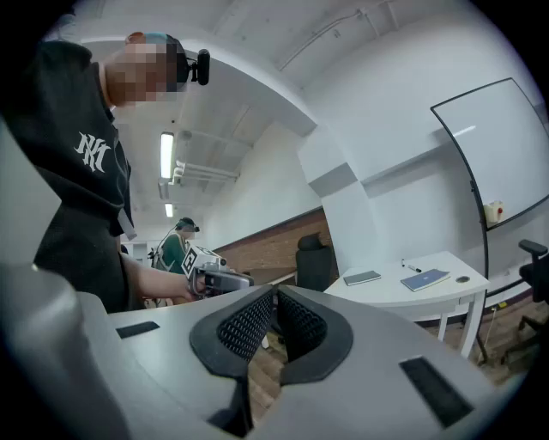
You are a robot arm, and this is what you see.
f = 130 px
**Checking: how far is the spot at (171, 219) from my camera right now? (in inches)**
About 166.5 inches

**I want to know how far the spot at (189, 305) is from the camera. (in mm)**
About 60 millimeters

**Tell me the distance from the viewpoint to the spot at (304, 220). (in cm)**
About 166.7 centimeters

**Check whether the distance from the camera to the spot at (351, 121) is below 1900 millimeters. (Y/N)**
Y

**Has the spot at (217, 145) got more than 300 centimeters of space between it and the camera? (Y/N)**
N

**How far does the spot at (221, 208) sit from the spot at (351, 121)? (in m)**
About 3.455 meters

